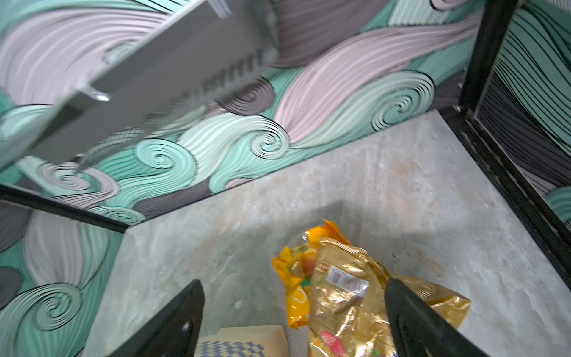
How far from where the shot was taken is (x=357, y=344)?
27.8 cm

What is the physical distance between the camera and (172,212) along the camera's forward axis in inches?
28.54

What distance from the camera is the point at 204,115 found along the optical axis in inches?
18.35

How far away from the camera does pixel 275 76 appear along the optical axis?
0.41 metres

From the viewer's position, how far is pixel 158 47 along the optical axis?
305 millimetres

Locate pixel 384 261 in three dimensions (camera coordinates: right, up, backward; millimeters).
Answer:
(172, -152, -382)

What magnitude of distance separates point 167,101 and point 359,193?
39.8 centimetres

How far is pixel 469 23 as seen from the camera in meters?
0.35

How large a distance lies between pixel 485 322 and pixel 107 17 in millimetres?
703

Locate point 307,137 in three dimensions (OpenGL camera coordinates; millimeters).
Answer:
(39, 97, -545)

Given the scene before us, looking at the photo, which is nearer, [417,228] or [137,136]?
[137,136]

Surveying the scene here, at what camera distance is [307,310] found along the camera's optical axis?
33.1 cm

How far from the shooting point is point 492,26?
33.9 cm

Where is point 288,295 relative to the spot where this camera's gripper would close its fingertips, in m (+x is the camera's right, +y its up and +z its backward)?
(-0.008, -0.149, -0.261)

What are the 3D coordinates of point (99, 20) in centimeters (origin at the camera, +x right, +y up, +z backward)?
(-29.6, 22.1, -30.4)

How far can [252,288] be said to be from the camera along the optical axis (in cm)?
46.6

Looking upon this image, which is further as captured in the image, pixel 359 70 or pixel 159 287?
pixel 159 287

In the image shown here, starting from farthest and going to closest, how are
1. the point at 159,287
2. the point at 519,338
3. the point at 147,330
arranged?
the point at 159,287, the point at 519,338, the point at 147,330

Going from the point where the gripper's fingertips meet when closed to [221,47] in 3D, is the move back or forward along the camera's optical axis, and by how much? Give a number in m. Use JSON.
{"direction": "forward", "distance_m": 0.108}

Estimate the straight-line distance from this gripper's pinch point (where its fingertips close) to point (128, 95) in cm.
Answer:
27.3

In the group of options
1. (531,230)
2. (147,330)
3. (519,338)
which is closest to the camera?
(147,330)

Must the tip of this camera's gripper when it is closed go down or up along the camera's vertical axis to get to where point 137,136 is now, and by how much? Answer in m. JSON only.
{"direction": "up", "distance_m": 0.102}

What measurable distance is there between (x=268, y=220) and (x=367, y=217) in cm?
25.0

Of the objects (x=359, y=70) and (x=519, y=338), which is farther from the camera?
(x=359, y=70)

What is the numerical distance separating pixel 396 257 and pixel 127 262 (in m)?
0.85

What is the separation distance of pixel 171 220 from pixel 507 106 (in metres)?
0.94

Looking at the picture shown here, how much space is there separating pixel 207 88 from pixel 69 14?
262 mm
